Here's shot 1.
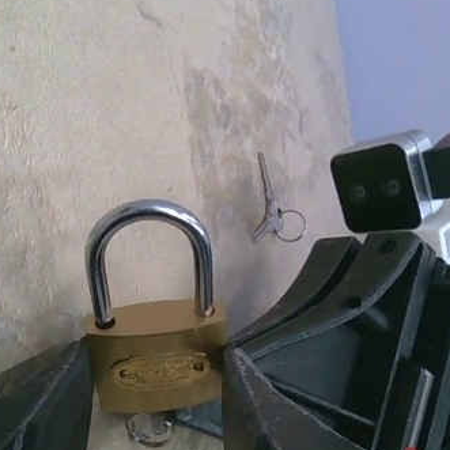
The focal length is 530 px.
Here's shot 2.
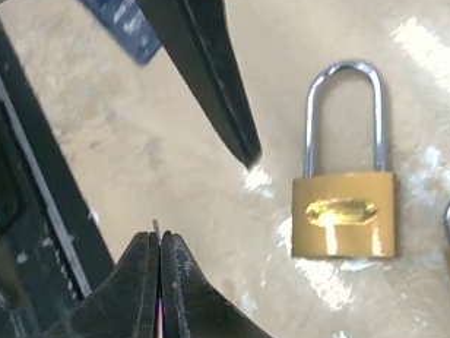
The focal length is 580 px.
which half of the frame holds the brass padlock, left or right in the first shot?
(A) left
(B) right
A

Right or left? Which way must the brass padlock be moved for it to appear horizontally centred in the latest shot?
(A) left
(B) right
A

